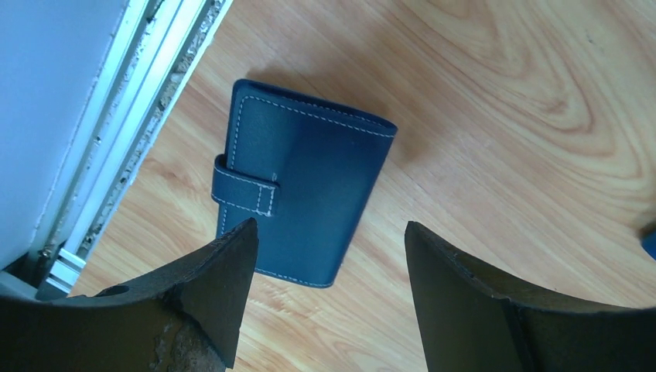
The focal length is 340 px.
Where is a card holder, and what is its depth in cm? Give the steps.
Position in the image: (297, 168)
Edges: (214, 164), (363, 206)
Size in pixels = √((363 - 214)² + (206 - 164)²) = 155 px
Actual size ≈ 7.7 cm
Distance from the camera = focal length × actual size / size in pixels = 340 × 7.7 / 155 = 16.9 cm
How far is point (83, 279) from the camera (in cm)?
25.8
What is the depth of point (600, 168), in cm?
16.0
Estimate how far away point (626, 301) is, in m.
0.195
